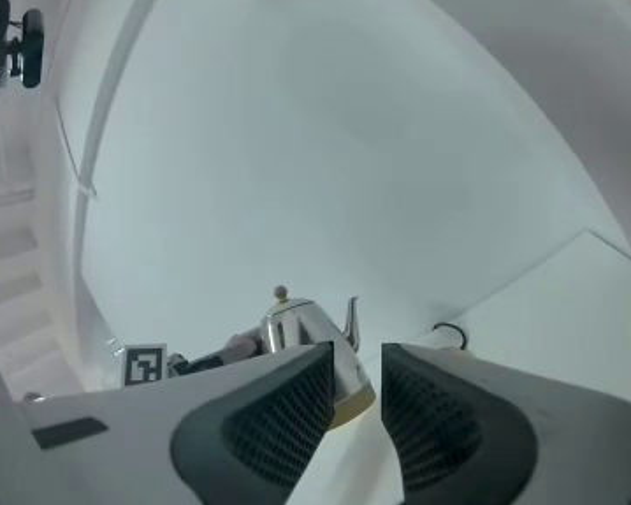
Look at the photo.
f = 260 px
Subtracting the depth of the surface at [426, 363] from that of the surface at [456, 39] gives 16.6 centimeters.
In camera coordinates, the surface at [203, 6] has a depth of 51.9 centimeters.
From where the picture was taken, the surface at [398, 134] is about 41.7 centimeters away.
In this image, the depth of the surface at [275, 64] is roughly 48.2 centimeters.
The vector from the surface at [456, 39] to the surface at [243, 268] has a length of 67.9 centimeters.
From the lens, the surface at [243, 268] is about 71.6 centimeters away.
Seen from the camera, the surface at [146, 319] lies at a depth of 119.2 centimeters.
